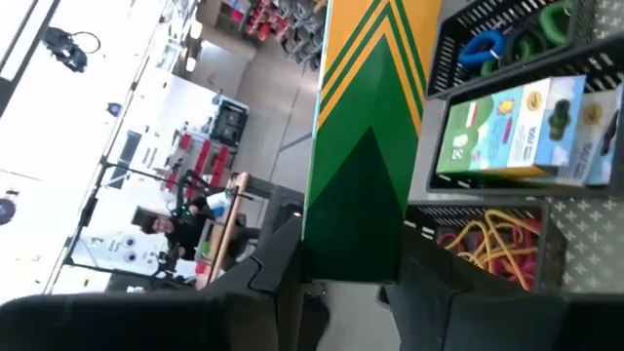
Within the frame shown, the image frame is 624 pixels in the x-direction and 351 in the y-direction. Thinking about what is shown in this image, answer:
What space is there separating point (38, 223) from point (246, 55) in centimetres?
327.1

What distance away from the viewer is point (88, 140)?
11.747ft

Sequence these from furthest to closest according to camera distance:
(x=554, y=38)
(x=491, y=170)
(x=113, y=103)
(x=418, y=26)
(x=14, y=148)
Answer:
(x=113, y=103) > (x=14, y=148) > (x=554, y=38) > (x=491, y=170) > (x=418, y=26)

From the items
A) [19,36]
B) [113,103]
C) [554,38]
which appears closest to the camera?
[554,38]

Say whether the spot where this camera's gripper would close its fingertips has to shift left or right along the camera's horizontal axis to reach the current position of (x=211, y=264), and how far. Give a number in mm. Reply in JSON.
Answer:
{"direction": "left", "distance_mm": 862}

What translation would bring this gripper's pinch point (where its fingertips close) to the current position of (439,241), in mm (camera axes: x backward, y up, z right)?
(-238, -50, 127)

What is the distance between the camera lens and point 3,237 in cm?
323.2

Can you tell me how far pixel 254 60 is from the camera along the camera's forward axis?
4695 mm

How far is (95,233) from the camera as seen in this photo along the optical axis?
11.506ft

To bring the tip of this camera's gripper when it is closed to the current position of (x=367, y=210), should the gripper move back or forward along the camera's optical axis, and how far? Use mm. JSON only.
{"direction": "back", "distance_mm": 26}

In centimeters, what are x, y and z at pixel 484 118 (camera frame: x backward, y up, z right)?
(-28.5, 5.5, 15.4)

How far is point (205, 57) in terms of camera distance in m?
4.437

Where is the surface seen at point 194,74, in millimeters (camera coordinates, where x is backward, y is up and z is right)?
(-4362, 1441, -1667)

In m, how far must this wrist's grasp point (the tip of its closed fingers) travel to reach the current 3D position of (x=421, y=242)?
0.033

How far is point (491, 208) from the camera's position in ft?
0.833

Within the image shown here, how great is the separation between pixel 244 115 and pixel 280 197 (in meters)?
2.148

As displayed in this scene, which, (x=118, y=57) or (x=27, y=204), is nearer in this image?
(x=27, y=204)

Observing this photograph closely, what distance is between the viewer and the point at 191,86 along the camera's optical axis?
4.264 m

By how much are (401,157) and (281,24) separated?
331.3 cm

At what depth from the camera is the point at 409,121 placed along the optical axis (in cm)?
8.1

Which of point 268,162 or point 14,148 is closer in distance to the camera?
point 14,148

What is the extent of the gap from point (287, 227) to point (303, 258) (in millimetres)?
12

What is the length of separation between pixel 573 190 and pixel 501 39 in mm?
205

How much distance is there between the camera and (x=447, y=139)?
31.8cm

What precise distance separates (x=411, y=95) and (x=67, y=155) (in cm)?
438.4

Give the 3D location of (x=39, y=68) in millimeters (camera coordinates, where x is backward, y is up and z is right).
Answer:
(-3243, 1139, -2855)

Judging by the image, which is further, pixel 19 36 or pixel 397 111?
pixel 19 36
